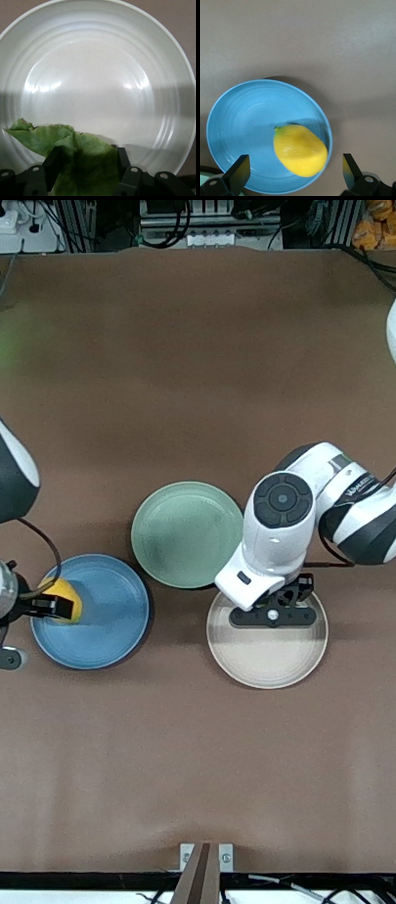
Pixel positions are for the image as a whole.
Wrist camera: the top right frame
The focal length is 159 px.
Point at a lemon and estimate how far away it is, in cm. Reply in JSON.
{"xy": [300, 150], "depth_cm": 20.5}
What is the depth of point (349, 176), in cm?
12.4
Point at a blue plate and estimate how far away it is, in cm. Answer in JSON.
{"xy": [245, 123], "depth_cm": 25.9}
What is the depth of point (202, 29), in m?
0.23
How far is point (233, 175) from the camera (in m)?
0.12
